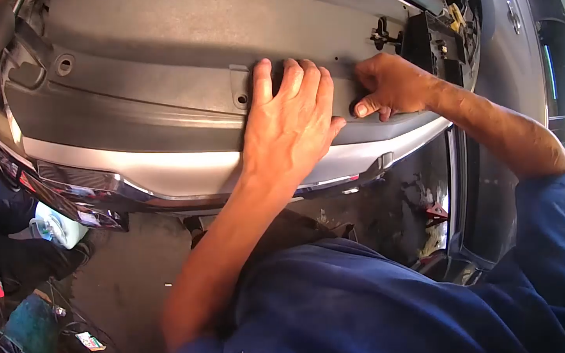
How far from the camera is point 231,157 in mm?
255

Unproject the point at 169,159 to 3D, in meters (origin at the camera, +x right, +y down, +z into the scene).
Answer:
(-0.112, -0.016, 0.217)

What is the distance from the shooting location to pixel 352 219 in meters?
1.748

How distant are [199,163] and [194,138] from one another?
0.030 m

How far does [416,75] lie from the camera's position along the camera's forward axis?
0.746 ft

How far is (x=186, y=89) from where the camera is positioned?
195mm

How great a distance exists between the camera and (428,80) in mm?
221

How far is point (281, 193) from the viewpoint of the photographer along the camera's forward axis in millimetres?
239

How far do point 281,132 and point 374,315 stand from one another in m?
0.188

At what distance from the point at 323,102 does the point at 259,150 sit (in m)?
0.081

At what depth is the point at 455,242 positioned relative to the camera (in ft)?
5.391

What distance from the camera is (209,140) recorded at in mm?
230

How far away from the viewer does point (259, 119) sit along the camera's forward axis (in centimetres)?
22.2

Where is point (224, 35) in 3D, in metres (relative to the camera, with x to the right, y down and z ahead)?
(-0.065, -0.152, 0.223)

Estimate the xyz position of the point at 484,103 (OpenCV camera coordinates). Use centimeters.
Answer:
(22.3, -7.6, 18.4)
